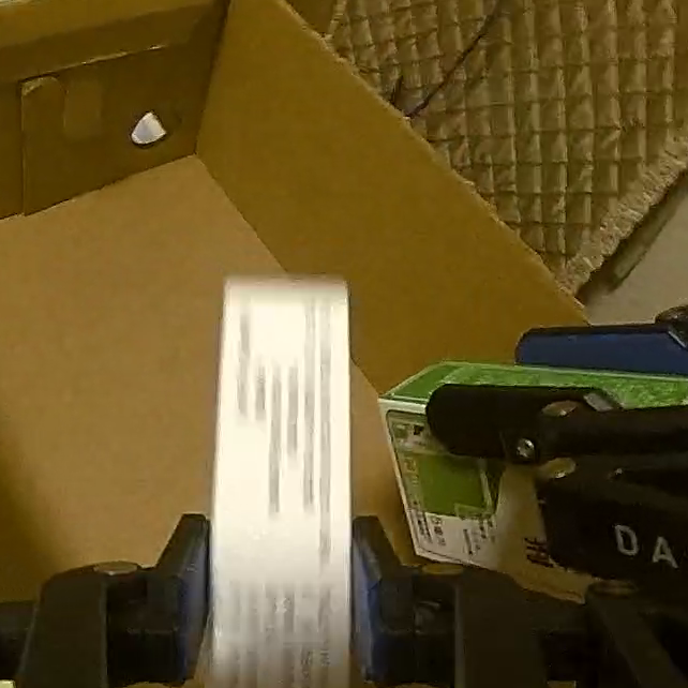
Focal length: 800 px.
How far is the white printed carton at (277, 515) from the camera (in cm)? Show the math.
True size: about 2.6 cm
Edge pixels: (210, 515), (352, 515)
Apparent size = 352 - 210 = 142 px
Depth = focal length * true size / apparent size = 800 * 2.6 / 142 = 14.6 cm
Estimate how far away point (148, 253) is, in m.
0.399
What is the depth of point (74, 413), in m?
0.341
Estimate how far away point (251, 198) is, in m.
0.414
